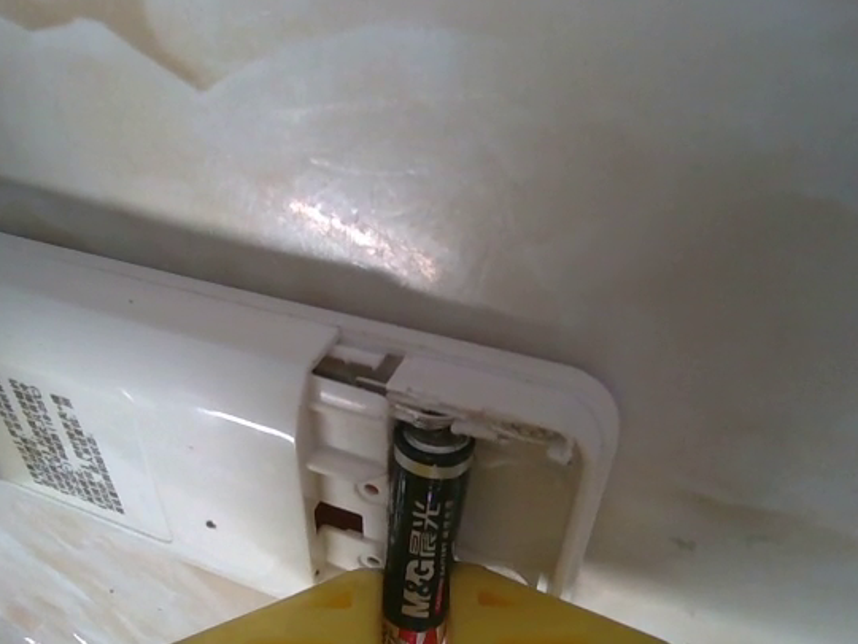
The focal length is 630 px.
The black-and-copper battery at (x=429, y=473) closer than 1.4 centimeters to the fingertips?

no

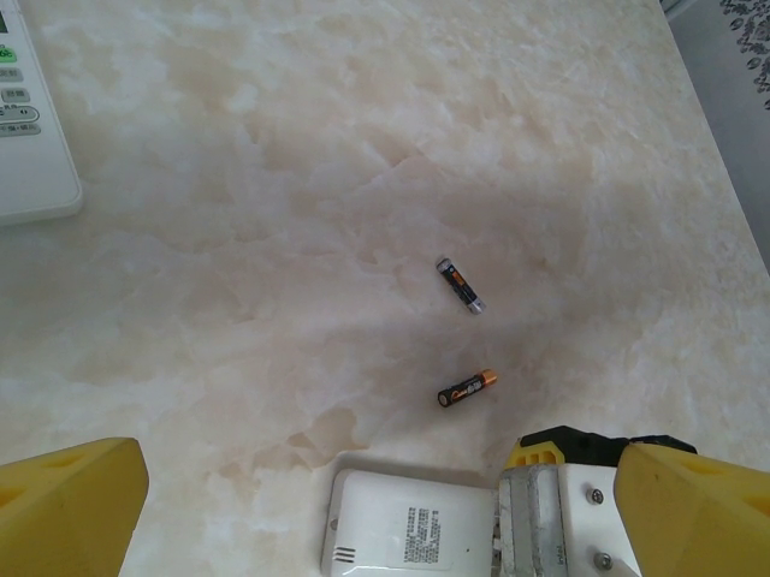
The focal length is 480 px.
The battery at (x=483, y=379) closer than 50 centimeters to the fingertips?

yes

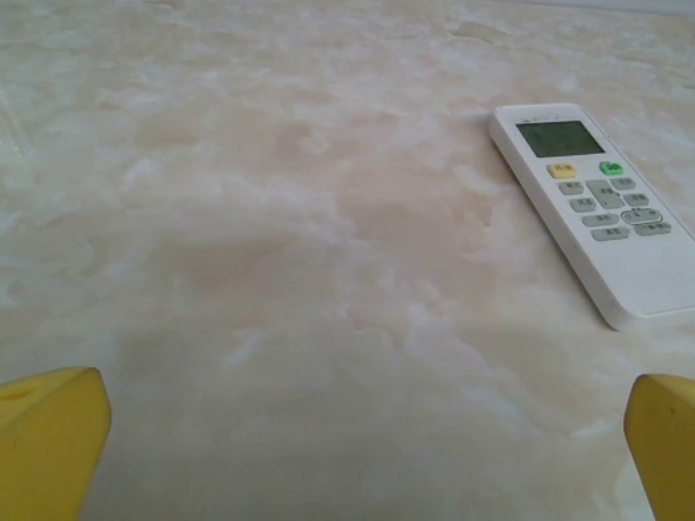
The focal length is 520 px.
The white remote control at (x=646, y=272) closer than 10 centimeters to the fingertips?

no

